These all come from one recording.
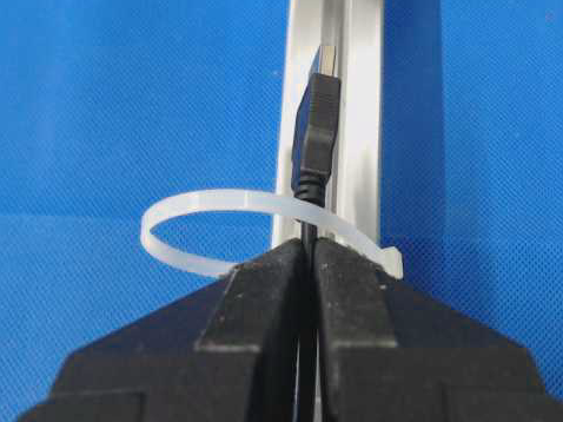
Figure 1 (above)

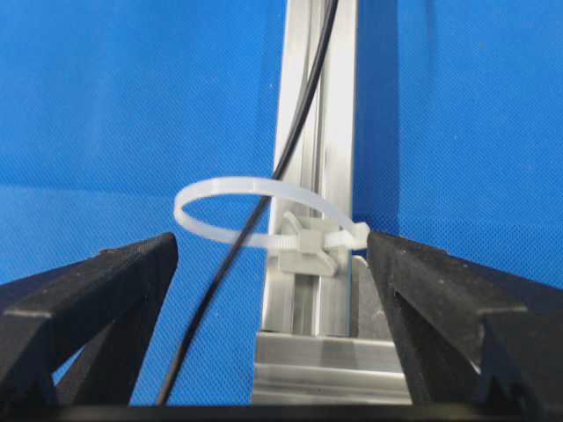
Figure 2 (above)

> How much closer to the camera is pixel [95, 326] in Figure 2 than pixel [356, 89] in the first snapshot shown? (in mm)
132 millimetres.
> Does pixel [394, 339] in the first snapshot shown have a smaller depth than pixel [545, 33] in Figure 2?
Yes.
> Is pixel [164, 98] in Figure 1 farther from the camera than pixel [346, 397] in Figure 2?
Yes.
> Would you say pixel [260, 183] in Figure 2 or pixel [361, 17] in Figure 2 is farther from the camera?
Pixel [361, 17] in Figure 2.
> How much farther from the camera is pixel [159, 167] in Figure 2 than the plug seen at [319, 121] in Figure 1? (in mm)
85 millimetres.
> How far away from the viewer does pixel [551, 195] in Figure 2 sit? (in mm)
243 millimetres.
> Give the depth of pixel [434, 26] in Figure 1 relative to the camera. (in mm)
278 millimetres.
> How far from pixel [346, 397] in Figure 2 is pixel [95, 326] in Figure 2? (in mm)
109 millimetres.
